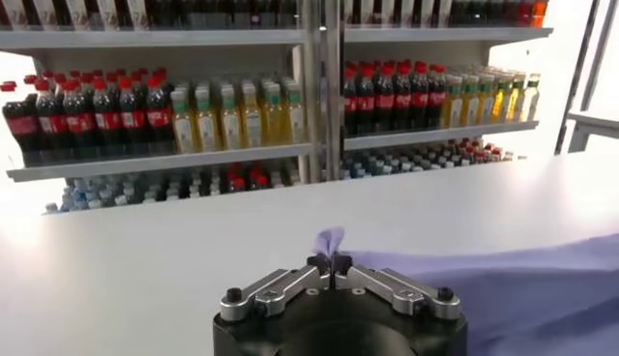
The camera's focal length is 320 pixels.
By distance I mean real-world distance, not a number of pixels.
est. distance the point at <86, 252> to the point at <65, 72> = 108.3cm
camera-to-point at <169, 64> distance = 120.7cm
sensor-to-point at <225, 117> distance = 101.0cm
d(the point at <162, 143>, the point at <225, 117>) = 21.5cm
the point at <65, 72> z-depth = 114.2cm
